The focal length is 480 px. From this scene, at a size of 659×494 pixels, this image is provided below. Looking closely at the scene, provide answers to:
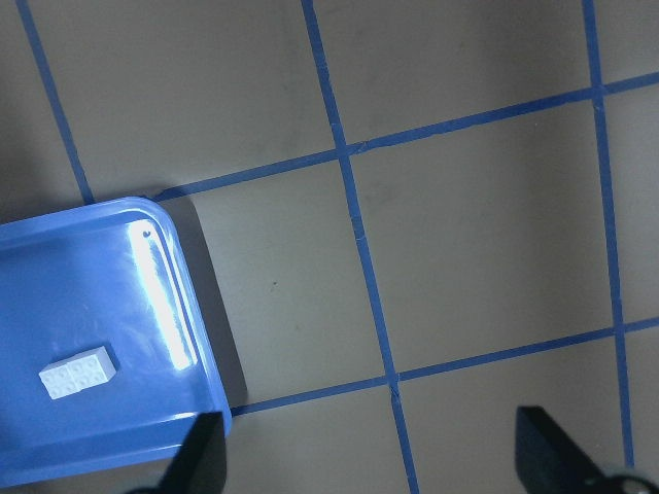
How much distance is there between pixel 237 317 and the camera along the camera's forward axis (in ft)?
1.594

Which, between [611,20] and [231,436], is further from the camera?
[231,436]

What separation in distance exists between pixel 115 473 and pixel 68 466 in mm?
53

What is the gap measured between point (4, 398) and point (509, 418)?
1.772 feet

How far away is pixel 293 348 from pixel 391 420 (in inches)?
5.26

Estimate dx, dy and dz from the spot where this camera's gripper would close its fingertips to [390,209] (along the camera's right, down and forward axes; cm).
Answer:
(4.5, -9.4, 30.0)

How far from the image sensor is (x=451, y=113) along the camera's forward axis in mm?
438

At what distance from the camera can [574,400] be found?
51.1cm

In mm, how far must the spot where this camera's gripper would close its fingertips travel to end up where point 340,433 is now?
387

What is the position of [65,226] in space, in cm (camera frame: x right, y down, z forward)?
(-24.3, -1.8, 43.7)

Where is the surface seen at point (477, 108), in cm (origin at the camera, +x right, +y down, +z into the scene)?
(13.3, -12.7, 43.7)

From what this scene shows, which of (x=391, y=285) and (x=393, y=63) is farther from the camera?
(x=391, y=285)

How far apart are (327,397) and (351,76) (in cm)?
32.4

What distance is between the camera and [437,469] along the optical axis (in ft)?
1.742

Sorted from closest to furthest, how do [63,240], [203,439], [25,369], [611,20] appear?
1. [203,439]
2. [611,20]
3. [63,240]
4. [25,369]

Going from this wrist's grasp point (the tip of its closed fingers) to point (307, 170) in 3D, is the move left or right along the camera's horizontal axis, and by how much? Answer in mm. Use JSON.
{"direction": "left", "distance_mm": 35}

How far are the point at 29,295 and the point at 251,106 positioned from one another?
0.965ft

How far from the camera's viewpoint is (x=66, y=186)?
1.490 feet

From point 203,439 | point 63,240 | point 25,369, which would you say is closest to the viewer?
point 203,439

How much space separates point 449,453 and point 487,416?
6.0 cm

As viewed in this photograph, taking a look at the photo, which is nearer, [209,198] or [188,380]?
[209,198]

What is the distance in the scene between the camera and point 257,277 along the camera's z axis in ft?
1.561

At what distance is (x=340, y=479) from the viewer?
1.750ft

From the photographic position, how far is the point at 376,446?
1.716 ft

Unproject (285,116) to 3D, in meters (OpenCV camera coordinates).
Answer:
(-0.042, -0.119, 0.439)

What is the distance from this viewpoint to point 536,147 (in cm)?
44.6

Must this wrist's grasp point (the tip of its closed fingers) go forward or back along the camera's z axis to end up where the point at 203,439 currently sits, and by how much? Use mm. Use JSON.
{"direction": "back", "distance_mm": 33}
